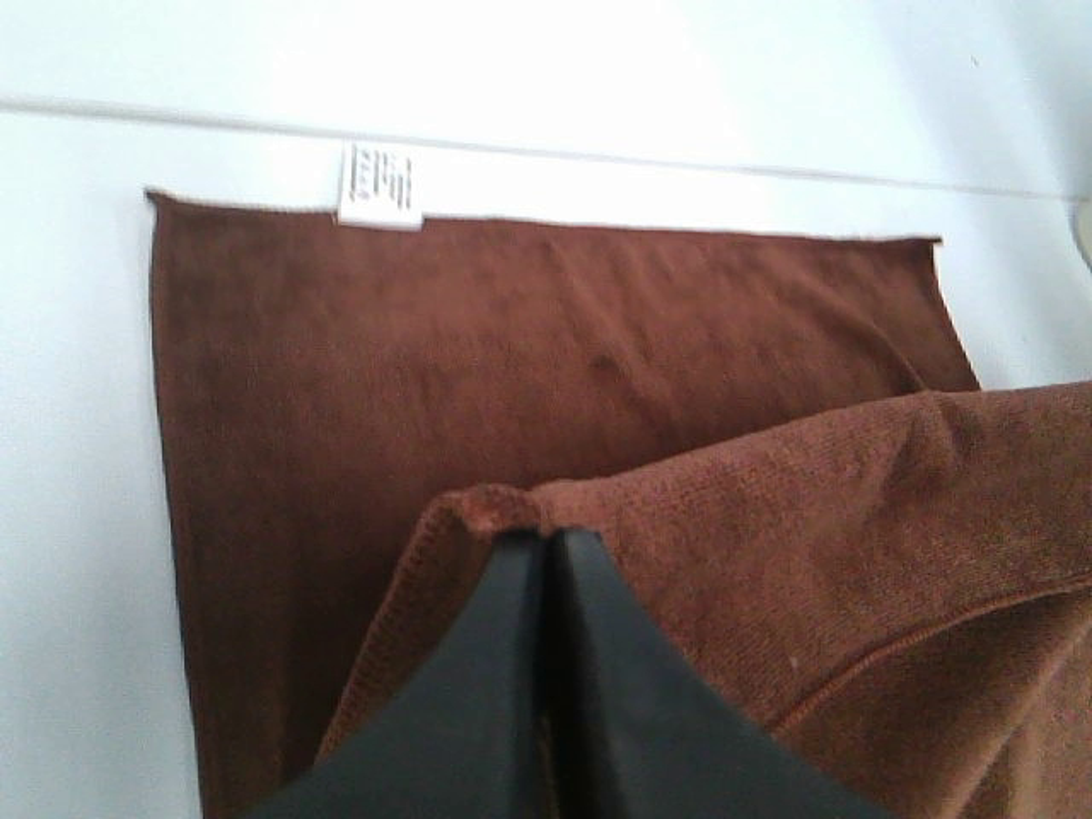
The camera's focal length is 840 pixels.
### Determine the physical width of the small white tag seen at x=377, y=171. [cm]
Approx. 2.4 cm.

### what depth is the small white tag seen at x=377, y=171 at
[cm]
Approx. 28.5 cm.

